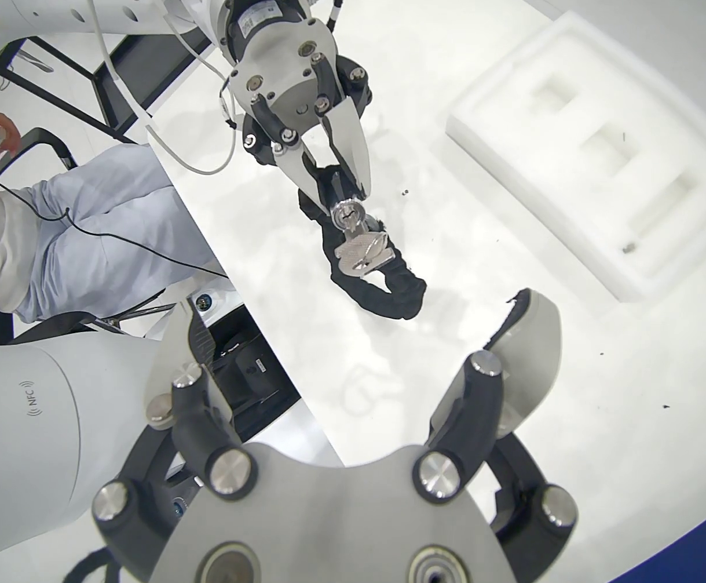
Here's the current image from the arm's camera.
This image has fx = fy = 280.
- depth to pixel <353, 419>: 38.2 centimetres
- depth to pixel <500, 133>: 31.9 centimetres
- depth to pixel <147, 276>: 63.9 centimetres
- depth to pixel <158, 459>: 7.2 centimetres
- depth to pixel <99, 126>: 77.9 centimetres
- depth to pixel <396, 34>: 39.2 centimetres
